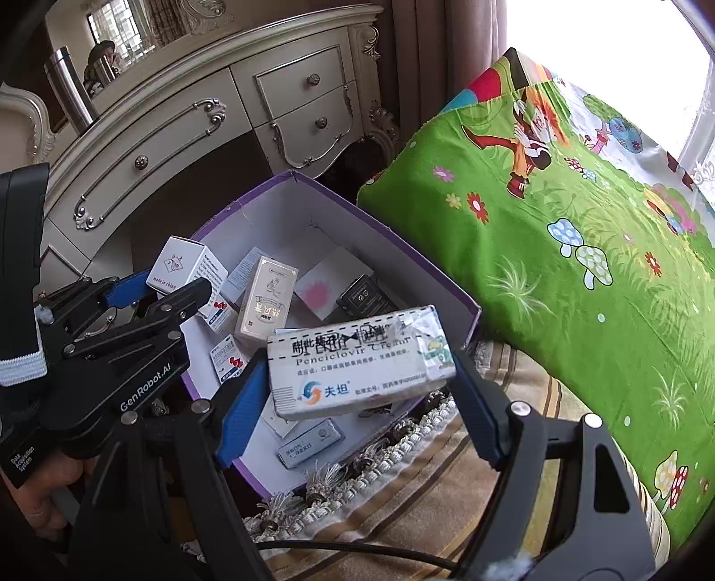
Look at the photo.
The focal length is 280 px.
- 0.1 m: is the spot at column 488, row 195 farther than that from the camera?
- Yes.
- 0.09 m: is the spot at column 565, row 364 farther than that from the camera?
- Yes.
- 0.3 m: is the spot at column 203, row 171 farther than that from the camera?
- Yes.
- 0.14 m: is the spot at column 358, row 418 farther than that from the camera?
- Yes.
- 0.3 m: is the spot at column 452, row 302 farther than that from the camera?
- No.
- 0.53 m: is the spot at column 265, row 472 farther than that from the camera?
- No.
